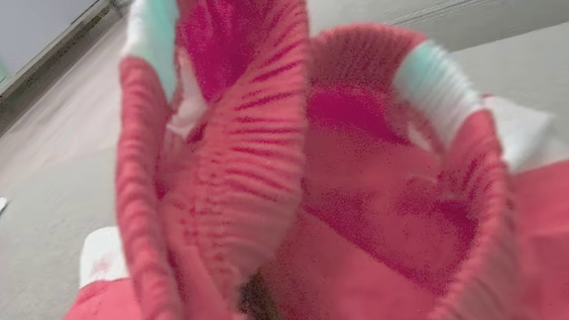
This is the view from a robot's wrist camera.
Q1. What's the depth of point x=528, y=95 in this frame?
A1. 234 millimetres

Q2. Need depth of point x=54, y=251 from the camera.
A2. 302 millimetres

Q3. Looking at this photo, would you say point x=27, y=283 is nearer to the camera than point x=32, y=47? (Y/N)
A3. Y

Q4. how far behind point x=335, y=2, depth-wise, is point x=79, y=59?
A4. 2197 millimetres

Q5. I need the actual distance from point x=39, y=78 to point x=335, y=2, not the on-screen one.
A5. 2655 millimetres

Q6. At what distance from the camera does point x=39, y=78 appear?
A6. 2742 millimetres

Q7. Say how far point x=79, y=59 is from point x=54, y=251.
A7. 2689 millimetres

